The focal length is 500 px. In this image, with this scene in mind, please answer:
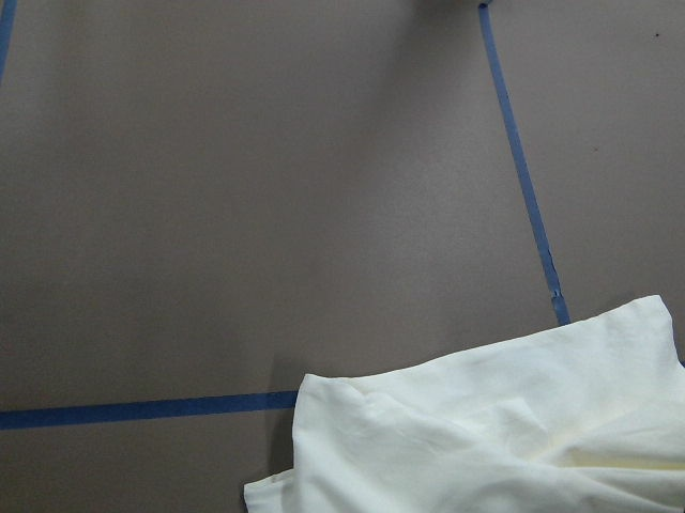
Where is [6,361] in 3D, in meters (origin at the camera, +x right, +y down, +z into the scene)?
(-0.197, 0.060, 0.291)

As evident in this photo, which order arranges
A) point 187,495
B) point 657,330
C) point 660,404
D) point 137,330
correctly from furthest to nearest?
point 657,330
point 660,404
point 137,330
point 187,495

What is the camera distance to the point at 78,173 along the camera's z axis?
1.122 ft

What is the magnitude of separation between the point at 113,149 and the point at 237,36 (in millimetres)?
140

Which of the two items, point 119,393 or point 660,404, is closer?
point 119,393

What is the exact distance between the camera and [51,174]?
33.9 centimetres

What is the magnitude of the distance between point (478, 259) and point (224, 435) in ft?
0.691

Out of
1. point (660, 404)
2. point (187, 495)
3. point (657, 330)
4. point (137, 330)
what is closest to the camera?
point (187, 495)

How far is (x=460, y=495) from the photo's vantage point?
0.295 metres

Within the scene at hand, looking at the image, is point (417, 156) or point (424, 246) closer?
point (424, 246)

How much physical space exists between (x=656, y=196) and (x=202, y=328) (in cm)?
37.6

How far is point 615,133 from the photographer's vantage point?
1.420 feet

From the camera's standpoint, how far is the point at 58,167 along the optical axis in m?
0.342

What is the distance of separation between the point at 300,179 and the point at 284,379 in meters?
0.146

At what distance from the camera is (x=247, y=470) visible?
0.943 ft

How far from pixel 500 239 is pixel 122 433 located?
0.284m

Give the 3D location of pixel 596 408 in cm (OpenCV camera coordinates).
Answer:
(16.9, 10.0, 33.0)

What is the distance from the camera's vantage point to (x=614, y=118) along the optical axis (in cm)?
43.9

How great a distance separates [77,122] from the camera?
35.7cm

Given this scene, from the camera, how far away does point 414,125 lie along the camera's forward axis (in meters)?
0.402

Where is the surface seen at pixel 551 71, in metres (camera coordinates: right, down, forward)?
(0.188, -0.170, 0.449)

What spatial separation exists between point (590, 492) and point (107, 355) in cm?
30.9

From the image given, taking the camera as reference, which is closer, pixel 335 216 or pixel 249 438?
pixel 249 438
